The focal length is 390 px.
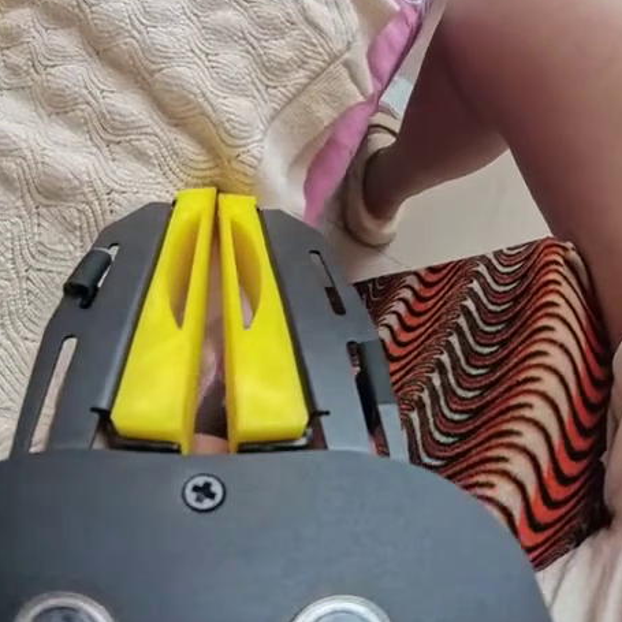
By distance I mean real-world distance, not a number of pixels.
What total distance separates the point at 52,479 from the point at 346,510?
0.04m

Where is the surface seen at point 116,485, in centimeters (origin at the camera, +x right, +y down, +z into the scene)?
(-2.6, 2.8, 5.1)

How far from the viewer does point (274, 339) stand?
0.08m

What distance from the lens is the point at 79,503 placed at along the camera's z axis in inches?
1.88

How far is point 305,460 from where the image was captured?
61mm

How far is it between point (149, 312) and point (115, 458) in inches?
1.39

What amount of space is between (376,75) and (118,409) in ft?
0.84

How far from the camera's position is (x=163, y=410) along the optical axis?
0.221 feet

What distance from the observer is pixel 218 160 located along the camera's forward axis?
0.547 ft

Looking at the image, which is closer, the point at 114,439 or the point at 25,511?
the point at 25,511

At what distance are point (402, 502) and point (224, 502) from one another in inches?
1.05

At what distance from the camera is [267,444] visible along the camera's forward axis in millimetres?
71

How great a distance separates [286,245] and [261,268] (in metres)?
0.01

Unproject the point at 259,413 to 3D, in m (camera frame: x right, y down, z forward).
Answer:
(-0.009, 0.019, 0.071)

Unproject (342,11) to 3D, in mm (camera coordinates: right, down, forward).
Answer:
(29, -178, 189)

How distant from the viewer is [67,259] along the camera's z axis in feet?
0.49

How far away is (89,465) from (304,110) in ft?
0.63

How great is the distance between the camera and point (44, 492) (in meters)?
0.05

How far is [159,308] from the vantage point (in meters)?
0.08
